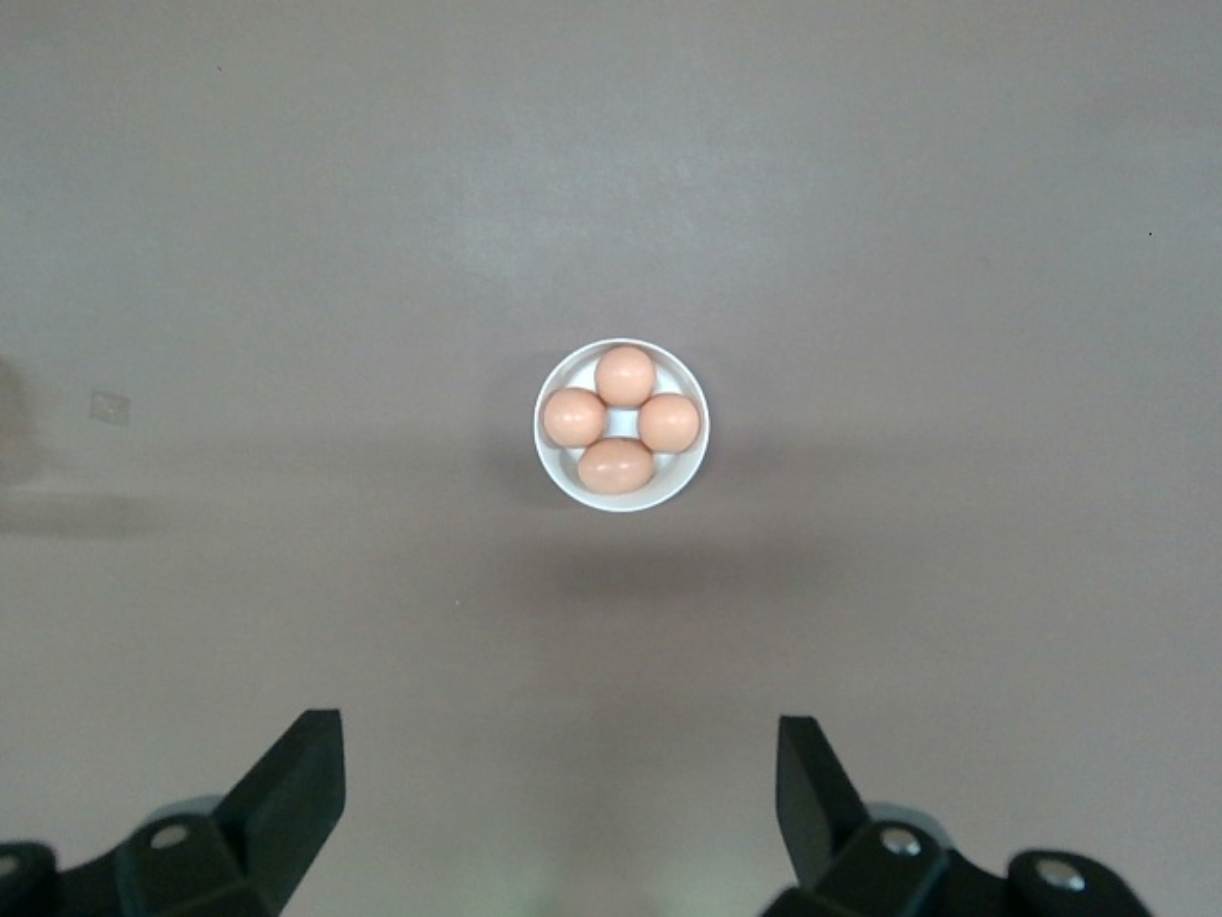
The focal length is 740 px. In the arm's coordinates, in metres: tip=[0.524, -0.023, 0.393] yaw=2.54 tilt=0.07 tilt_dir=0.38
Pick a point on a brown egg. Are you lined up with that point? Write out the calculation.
Brown egg: at (617, 467)
Going straight down, the gripper lands at: (615, 458)
Error right in the image ≈ 0.002 m
Error up in the image ≈ -0.006 m
Image right, in the arm's axes = (cos(yaw), sin(yaw)) = (cos(2.54), sin(2.54)) = (-0.824, 0.566)
Image up, in the arm's axes = (-sin(yaw), cos(yaw)) = (-0.566, -0.824)
Move = error right × image right + error up × image up = 0.002 × (-0.824, 0.566) + (-0.006) × (-0.566, -0.824) = (0.002, 0.006) m
Goal = tip + move = (0.524, -0.023) + (0.002, 0.006) = (0.526, -0.017) m
Length of the move = √(0.002² + 0.006²) = 0.006 m
Lined up (within 0.02 m)? 0.006 < 0.02, so yes
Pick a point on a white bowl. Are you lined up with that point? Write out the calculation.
White bowl: at (575, 373)
Going straight down, the gripper lands at: (615, 458)
Error right in the image ≈ -0.029 m
Error up in the image ≈ 0.056 m
Image right, in the arm's axes = (cos(yaw), sin(yaw)) = (cos(2.54), sin(2.54)) = (-0.824, 0.566)
Image up, in the arm's axes = (-sin(yaw), cos(yaw)) = (-0.566, -0.824)
Move = error right × image right + error up × image up = -0.029 × (-0.824, 0.566) + 0.056 × (-0.566, -0.824) = (-0.008, -0.063) m
Goal = tip + move = (0.524, -0.023) + (-0.008, -0.063) = (0.516, -0.086) m
Length of the move = √((-0.008)² + (-0.063)²) = 0.064 m
Lined up (within 0.02 m)? 0.064 ≥ 0.02, so no
